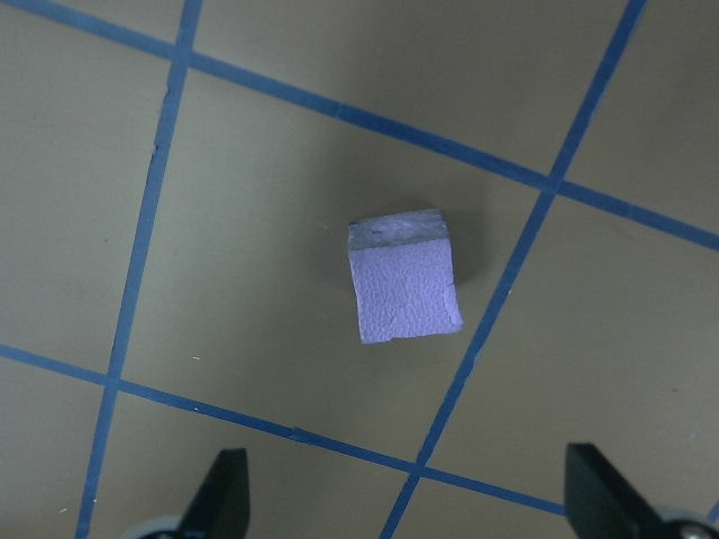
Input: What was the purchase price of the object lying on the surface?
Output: The price of the object cannot be determined from the photo.
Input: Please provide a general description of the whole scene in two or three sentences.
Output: A single light purple block rests on a flat, greyish-brown surface marked with a grid of blue lines. The block lies inside one of the cells formed by these lines. Dark gripper fingertips are partly visible at the lower left and lower right edges of the view.
Input: Tell me how wide the purple block at (404, 291) is. I need it in mm.
Output: 55 mm.
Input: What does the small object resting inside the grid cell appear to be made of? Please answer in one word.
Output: Foam
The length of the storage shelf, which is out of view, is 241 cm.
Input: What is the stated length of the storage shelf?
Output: The stated length of the storage shelf is 241 cm.
